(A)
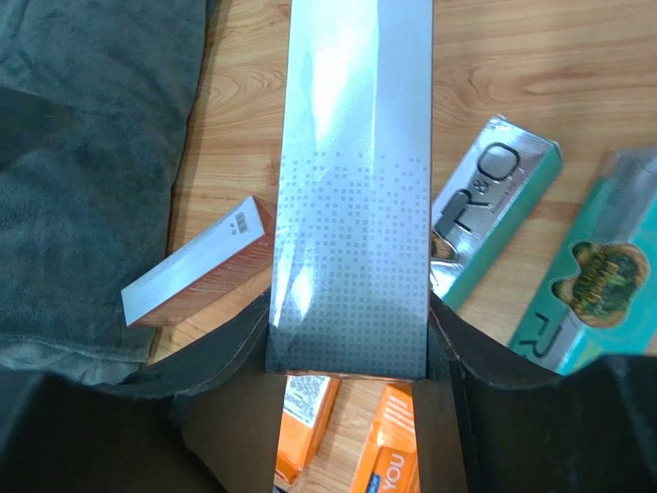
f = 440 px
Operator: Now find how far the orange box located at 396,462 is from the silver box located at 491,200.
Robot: roughly 19.3 cm
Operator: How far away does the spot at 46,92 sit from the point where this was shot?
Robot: roughly 41.4 cm
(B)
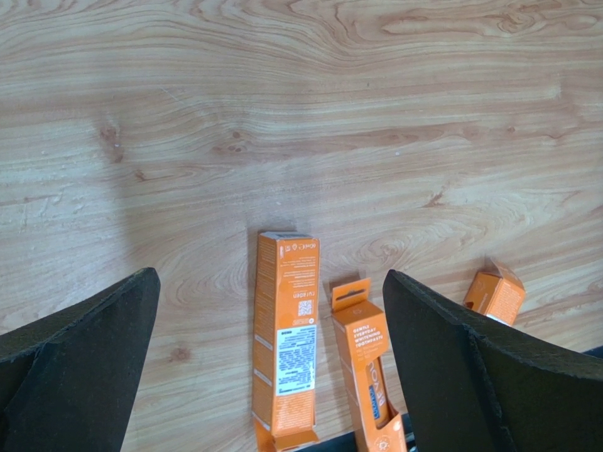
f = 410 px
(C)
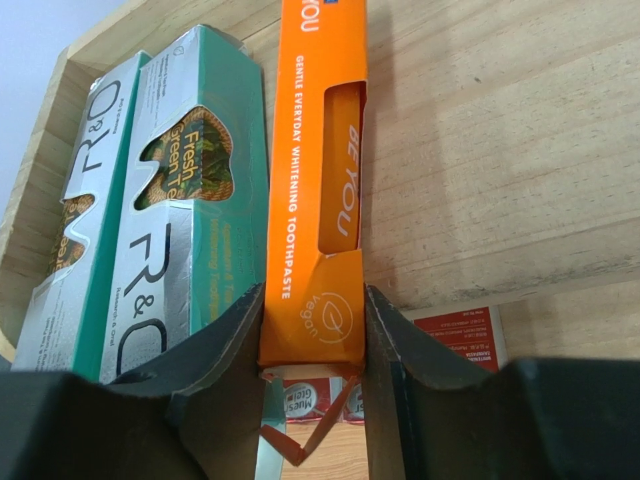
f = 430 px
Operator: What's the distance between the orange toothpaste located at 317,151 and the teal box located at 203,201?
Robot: roughly 6.5 cm
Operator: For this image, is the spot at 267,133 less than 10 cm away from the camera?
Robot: no
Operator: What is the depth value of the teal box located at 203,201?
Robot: roughly 16.9 cm
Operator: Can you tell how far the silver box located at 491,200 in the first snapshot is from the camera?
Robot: roughly 28.1 cm
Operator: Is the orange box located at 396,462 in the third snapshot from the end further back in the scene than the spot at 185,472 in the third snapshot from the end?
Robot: yes
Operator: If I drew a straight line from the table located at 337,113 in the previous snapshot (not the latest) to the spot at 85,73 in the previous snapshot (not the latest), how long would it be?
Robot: roughly 19.3 cm
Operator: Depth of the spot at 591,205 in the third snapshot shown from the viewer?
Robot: roughly 13.2 cm
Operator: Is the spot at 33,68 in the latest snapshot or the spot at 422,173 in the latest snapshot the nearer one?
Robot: the spot at 422,173 in the latest snapshot
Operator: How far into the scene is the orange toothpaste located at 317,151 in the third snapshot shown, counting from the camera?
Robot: roughly 12.3 cm
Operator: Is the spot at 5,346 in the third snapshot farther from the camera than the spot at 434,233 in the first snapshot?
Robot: no
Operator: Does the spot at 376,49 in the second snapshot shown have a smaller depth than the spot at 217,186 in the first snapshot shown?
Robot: yes
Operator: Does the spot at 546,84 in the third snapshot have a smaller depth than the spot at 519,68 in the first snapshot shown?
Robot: yes
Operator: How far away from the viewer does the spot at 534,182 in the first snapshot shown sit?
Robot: roughly 27.7 cm
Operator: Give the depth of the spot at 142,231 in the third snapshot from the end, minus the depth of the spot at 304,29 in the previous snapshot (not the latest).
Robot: 15.5 cm
